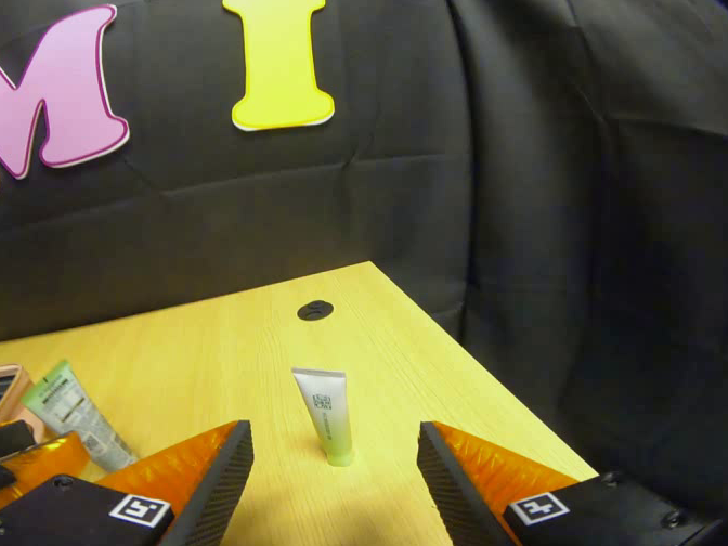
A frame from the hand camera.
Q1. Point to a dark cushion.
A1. No dark cushion in view

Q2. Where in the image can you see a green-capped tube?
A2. (326, 414)

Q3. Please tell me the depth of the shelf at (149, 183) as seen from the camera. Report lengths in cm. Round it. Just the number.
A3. No shelf in view

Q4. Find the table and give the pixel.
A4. (237, 353)

